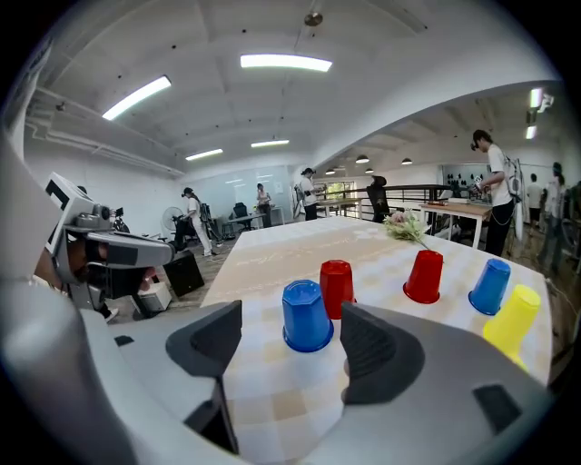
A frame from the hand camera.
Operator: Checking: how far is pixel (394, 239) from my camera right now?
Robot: Approx. 44.5 centimetres.
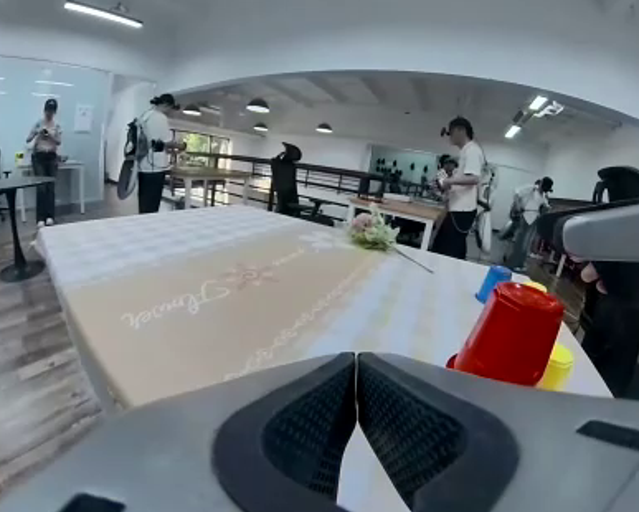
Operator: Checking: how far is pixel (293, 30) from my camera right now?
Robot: Approx. 240.3 centimetres.
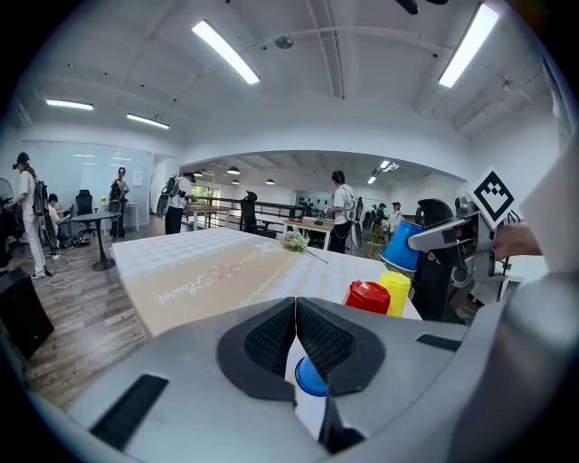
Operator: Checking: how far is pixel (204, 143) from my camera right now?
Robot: Approx. 319.2 centimetres.
